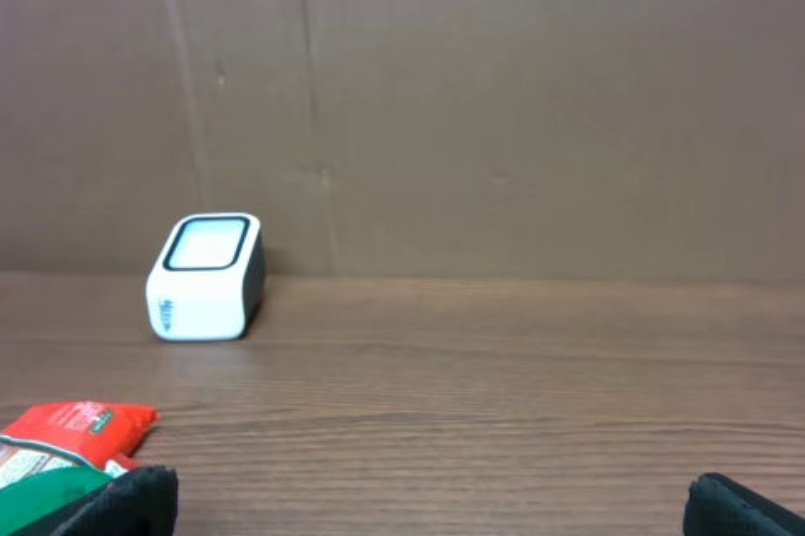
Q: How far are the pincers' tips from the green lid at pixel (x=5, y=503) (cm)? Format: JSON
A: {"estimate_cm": 22.9}
